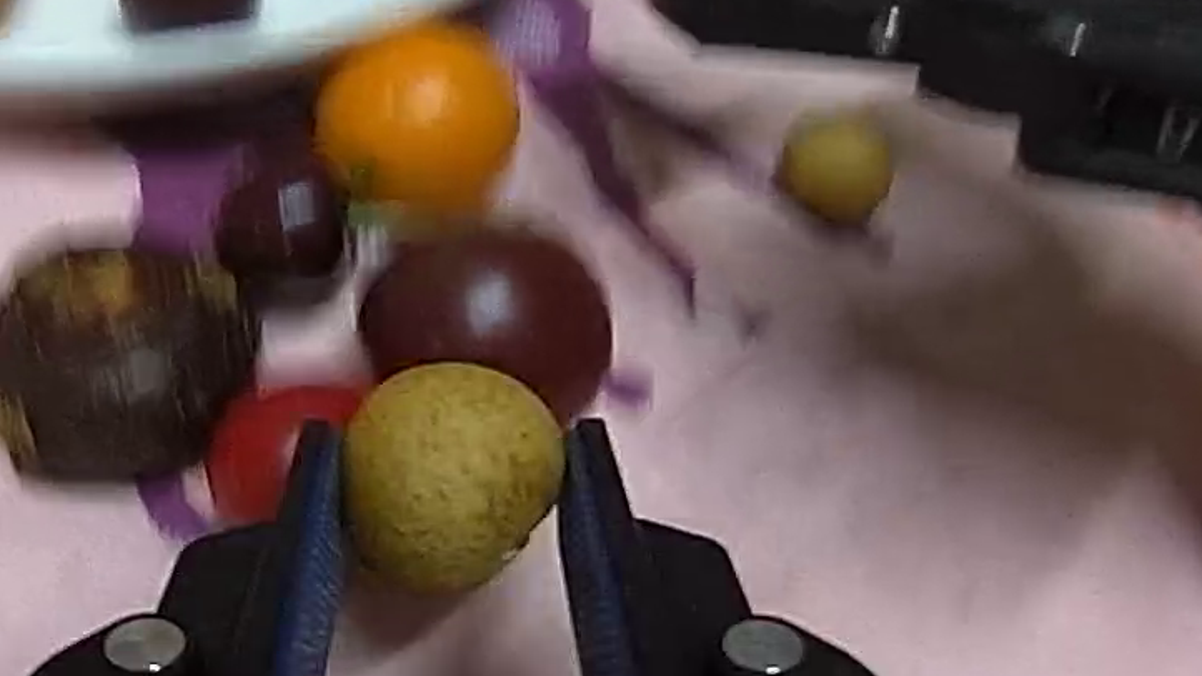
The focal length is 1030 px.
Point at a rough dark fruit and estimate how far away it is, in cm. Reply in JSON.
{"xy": [115, 357], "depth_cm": 14.3}
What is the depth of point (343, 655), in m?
0.142
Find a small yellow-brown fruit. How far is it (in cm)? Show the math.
Location: (451, 477)
Edges: (454, 362), (454, 596)
Size in pixels = 596 - 362 = 234 px
True size ≈ 2.7 cm
Depth = focal length * true size / size in pixels = 1030 * 2.7 / 234 = 11.9 cm
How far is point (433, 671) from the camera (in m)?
0.144
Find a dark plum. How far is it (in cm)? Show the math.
Location: (490, 315)
Edges: (369, 283), (612, 337)
Size in pixels = sqrt((612 - 369)^2 + (337 - 283)^2) = 249 px
True size ≈ 4.0 cm
Depth = focal length * true size / size in pixels = 1030 * 4.0 / 249 = 16.5 cm
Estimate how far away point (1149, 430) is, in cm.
20.3
